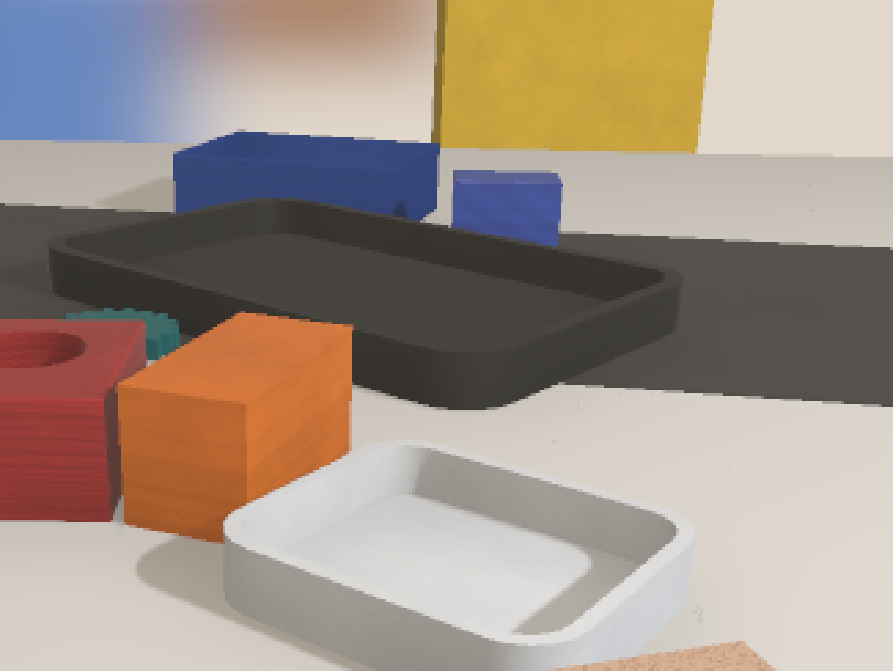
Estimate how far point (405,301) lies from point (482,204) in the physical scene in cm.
9.7 cm
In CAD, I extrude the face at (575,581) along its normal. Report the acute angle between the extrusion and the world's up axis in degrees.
0 deg
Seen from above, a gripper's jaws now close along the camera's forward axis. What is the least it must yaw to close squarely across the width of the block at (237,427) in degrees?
73 deg
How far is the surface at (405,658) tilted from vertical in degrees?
0 deg
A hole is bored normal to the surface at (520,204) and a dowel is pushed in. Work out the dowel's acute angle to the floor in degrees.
0 deg
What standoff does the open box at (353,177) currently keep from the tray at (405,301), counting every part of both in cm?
0.8 cm
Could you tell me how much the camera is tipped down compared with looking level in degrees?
17 deg
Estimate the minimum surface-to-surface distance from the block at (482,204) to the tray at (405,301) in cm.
1.3 cm
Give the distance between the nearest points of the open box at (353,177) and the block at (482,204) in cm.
3.1 cm
